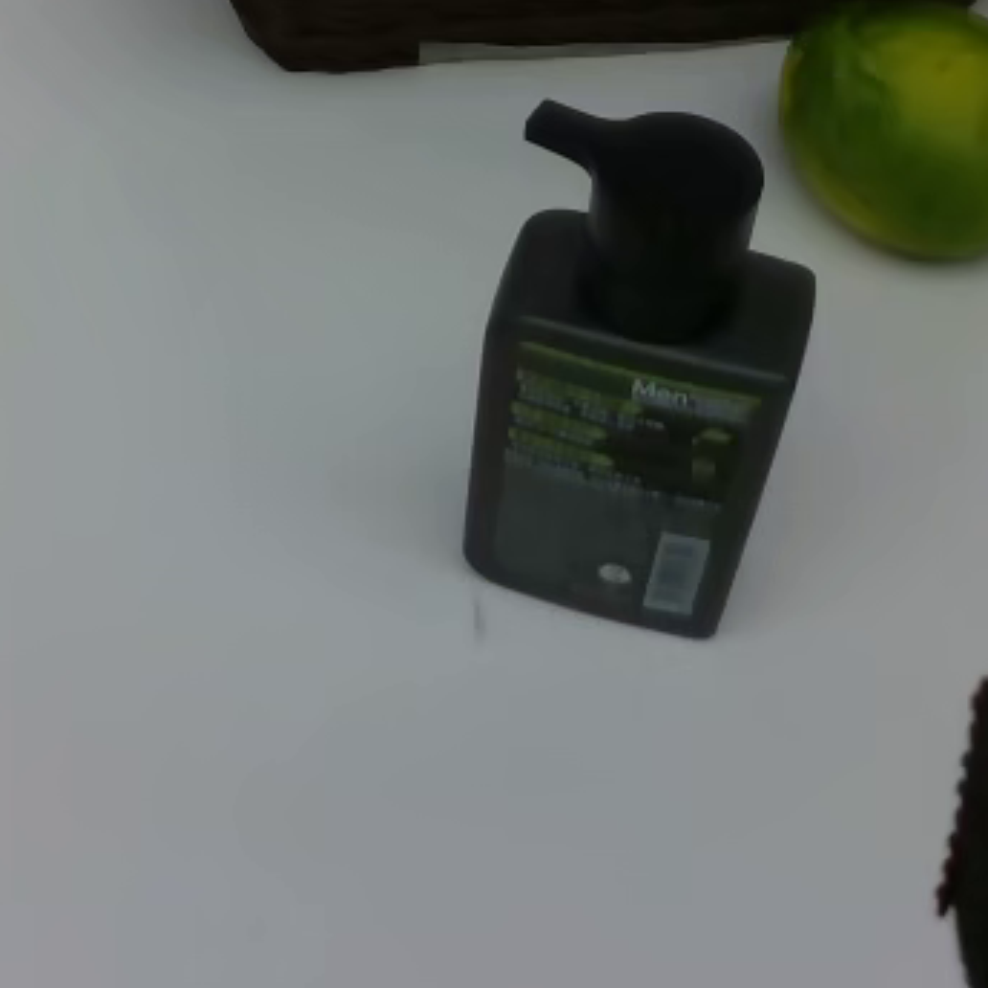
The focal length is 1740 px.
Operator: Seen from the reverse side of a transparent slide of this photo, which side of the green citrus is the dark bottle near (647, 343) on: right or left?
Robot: right
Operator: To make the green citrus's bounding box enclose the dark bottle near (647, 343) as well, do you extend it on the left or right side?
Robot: left
